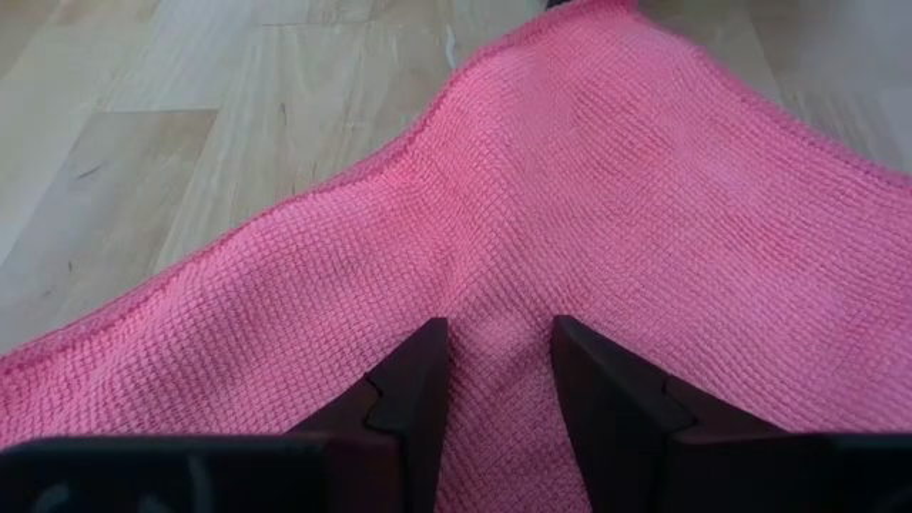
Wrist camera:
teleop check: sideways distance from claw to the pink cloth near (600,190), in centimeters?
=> right: 2.7
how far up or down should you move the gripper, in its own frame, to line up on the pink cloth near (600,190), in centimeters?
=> up: 3.1
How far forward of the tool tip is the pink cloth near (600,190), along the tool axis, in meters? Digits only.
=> 0.024
